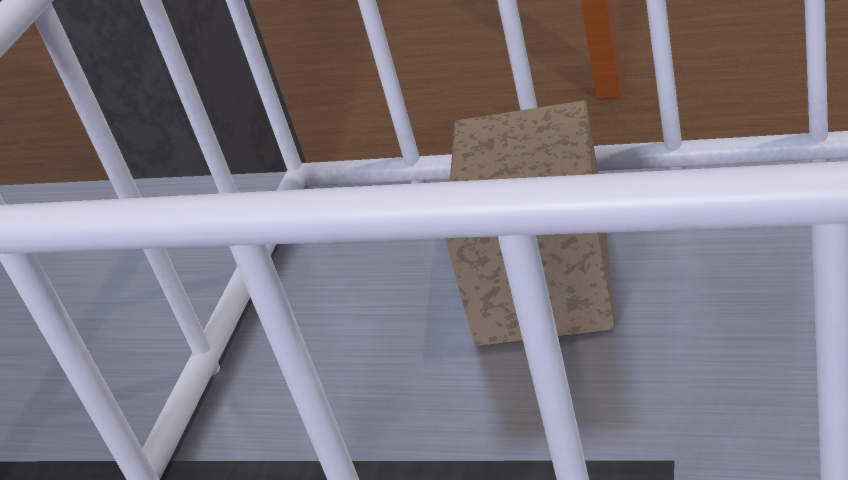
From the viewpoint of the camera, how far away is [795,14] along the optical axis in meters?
2.126

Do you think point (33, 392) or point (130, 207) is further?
point (33, 392)

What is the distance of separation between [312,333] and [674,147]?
14.1 centimetres

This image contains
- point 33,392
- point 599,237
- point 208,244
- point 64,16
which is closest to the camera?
point 208,244

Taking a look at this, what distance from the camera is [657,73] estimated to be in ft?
1.298

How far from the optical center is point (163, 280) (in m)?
0.365

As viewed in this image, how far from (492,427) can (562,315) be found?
4.2 centimetres

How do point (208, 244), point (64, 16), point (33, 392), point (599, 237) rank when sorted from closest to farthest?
point (208, 244) < point (599, 237) < point (33, 392) < point (64, 16)

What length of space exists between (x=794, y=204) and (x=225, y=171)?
0.261 meters

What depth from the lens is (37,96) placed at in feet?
8.460

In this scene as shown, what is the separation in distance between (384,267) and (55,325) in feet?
0.636

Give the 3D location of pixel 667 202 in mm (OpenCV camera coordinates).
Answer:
(36, -6, 176)

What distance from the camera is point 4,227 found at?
214 mm

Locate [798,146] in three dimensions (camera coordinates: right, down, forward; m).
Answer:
(0.127, -0.032, 0.400)

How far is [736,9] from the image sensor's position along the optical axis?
2.188 meters

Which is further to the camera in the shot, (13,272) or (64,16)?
(64,16)

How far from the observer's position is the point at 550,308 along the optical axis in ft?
0.658

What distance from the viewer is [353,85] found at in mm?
2294

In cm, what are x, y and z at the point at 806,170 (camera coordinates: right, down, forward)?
(5.6, -1.0, 17.2)

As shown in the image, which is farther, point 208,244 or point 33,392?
point 33,392

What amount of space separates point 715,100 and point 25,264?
6.078 ft

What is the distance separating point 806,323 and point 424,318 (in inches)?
4.73

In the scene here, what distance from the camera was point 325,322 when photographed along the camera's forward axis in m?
0.399
